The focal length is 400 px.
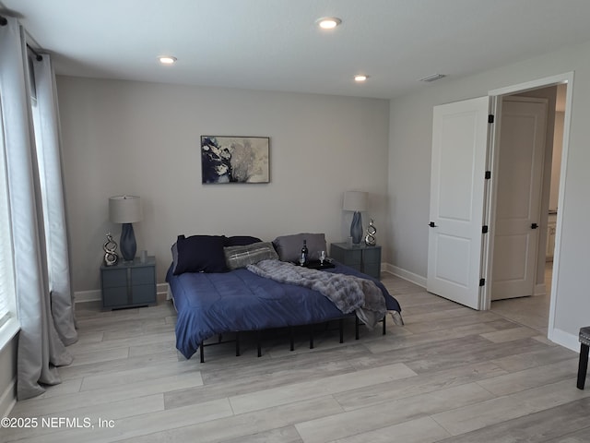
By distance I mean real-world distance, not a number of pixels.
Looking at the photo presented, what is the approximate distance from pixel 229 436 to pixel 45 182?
2.78 meters

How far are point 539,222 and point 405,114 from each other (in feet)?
7.31

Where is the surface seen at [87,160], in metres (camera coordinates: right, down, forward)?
(-2.43, -0.72, 4.62)

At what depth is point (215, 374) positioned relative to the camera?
3051 mm

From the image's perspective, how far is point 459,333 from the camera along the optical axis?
12.5 ft

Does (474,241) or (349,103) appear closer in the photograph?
(474,241)

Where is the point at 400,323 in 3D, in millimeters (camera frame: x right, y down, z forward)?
(1007, 972, 3770)

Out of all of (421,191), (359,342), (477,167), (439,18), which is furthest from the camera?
(421,191)

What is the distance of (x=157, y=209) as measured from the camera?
4.89m

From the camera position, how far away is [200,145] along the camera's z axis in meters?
4.97

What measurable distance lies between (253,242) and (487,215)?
2699 mm

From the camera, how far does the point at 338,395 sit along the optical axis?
2752mm

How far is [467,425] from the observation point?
2.43 m

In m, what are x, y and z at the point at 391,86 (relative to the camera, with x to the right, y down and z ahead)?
(1.21, -1.70, 4.96)

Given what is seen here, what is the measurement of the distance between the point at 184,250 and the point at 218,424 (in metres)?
2.25

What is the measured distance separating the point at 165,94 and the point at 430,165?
3448 millimetres

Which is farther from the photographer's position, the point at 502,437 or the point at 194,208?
the point at 194,208

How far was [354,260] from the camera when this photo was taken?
17.8 ft

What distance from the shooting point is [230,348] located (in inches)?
138

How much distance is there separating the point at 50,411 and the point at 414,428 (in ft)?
7.61

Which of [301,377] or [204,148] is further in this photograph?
[204,148]

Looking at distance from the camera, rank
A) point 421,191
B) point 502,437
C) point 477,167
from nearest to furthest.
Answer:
point 502,437 → point 477,167 → point 421,191

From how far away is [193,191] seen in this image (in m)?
5.00
